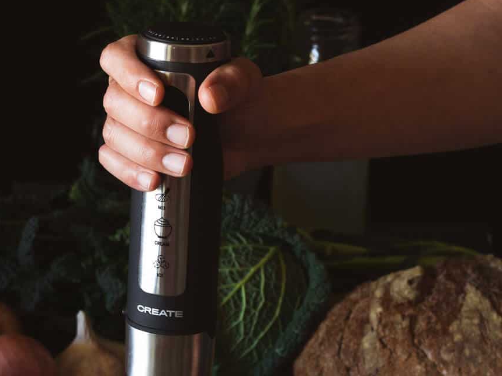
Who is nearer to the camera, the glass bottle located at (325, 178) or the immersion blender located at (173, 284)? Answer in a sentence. When the glass bottle located at (325, 178) and the immersion blender located at (173, 284) are compared by distance to the camera, the closer is the immersion blender.
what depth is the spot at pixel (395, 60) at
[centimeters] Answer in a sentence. The camera sees the spot at pixel (395, 60) at a depth of 124.3cm.
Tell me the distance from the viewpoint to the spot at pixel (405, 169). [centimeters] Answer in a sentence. The spot at pixel (405, 169) is at a depth of 186.8cm.
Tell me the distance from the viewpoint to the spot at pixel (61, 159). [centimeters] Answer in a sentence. Measured from the camera, the spot at pixel (61, 159) is 181.7cm away.
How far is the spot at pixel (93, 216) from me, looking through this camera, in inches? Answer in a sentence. From the viewpoint of this photo, the spot at pixel (93, 216) is 60.9in away.
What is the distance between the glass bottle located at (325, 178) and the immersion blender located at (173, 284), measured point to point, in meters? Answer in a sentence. The segment joining the glass bottle located at (325, 178) and the immersion blender located at (173, 284) has a length of 0.704m.
